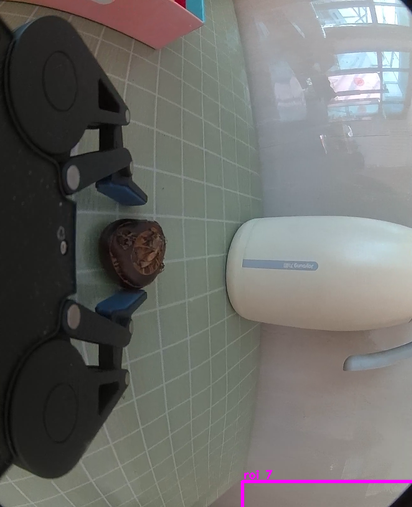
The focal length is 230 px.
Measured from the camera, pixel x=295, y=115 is 0.316 m away.
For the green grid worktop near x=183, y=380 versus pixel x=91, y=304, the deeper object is the green grid worktop near x=183, y=380.
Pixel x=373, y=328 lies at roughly 0.185 m from the camera.
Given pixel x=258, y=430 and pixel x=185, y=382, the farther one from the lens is pixel x=258, y=430.
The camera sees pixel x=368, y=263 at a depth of 0.175 m.
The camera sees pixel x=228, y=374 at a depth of 0.271 m.
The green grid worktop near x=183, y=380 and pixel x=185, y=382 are 0.005 m apart.
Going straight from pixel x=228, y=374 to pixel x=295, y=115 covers 0.400 m.
